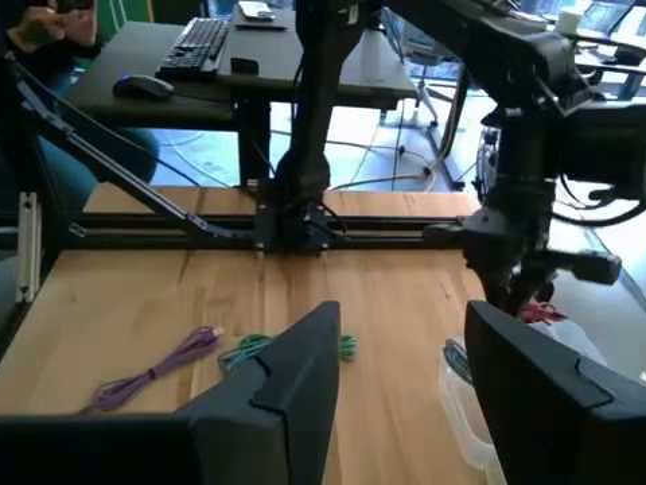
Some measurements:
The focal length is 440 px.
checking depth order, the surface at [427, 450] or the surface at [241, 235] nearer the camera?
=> the surface at [427, 450]
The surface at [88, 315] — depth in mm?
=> 633 mm
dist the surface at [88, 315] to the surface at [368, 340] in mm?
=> 391 mm
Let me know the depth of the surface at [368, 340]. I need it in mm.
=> 630 mm
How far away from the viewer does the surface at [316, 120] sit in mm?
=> 609 mm
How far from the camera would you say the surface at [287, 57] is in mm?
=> 1042 mm
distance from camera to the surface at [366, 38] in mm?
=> 1290 mm
